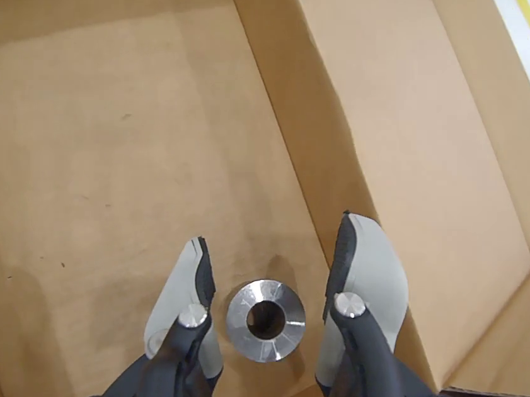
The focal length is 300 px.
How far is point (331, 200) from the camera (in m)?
0.17
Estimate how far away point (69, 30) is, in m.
0.18
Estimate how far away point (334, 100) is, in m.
0.14
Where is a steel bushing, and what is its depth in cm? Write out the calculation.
Location: (267, 348)
Edge pixels: (265, 279), (265, 362)
Size in pixels = 362 - 279 = 83 px
Physical size: about 3.8 cm
Depth = focal length * physical size / size in pixels = 300 * 3.8 / 83 = 13.7 cm
